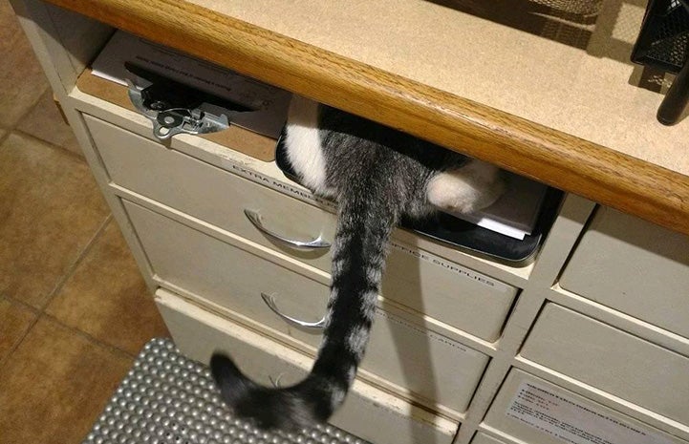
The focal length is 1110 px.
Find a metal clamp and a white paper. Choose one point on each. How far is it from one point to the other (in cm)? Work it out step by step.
Metal clamp: at (178, 105), depth ≈ 118.1 cm
White paper: at (197, 80), depth ≈ 119.4 cm
Difference in the image plane ≈ 3.4 cm
Depth difference = 119.4 - 118.1 = 1.3 cm
Distance = √(difference in the image plane² + depth difference²) = √(3.4² + 1.3²) = 3.6 cm
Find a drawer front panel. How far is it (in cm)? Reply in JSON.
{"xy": [299, 222], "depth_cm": 121.0}
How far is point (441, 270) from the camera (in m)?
1.163
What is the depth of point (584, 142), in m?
0.920
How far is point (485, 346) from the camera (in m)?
1.248
